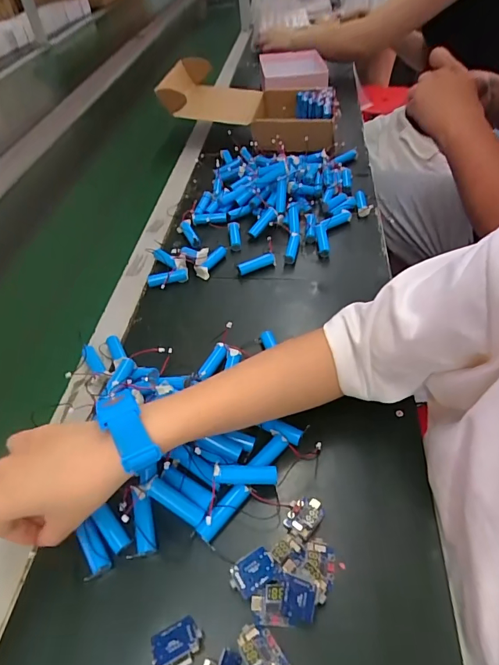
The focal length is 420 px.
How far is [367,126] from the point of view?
1128 millimetres

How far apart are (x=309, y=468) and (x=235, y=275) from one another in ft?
0.878

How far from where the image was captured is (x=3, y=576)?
31.6 centimetres

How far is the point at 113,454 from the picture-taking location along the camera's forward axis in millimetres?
275

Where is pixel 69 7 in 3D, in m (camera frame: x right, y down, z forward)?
(-0.612, -1.104, 1.426)

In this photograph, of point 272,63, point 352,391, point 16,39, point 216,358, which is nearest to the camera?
point 352,391

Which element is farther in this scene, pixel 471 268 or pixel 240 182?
pixel 240 182

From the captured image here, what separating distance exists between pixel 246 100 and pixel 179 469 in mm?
696

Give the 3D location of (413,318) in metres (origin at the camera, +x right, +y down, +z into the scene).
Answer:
(0.117, -0.010, 0.299)

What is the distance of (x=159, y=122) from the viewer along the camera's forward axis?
0.744 m

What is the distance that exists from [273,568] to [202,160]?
24.74 inches

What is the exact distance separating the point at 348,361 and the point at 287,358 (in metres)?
0.052

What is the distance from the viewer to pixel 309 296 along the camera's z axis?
0.509 metres

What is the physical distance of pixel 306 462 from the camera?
36.5cm

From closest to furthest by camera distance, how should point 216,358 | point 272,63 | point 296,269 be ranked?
point 216,358
point 296,269
point 272,63

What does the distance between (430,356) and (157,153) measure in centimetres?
71.4

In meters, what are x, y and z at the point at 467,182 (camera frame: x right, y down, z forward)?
(0.291, -0.199, 0.558)

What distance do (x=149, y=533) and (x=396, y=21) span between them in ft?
3.671

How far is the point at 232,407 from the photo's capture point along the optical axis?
316mm

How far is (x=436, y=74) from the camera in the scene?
60.0 cm

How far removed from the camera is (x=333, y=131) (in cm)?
73.1

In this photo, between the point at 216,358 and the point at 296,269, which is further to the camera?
the point at 296,269

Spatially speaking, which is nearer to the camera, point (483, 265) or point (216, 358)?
point (483, 265)
